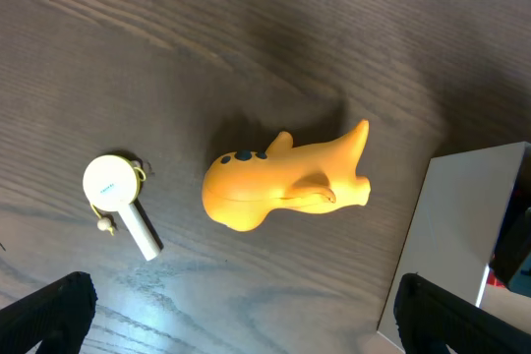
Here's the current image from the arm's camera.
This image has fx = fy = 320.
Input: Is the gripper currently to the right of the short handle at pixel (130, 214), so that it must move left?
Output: yes
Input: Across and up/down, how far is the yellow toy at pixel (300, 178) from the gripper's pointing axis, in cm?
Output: right 4.7 and down 3.9
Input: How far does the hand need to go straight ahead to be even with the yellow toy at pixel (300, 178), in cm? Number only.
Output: 15.3
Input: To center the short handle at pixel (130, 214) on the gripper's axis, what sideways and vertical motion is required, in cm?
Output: left 9.8 and down 8.4
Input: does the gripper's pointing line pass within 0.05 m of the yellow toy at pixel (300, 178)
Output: no
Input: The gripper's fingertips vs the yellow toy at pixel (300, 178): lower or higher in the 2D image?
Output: lower
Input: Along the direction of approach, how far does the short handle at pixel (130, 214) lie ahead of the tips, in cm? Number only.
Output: 17.1
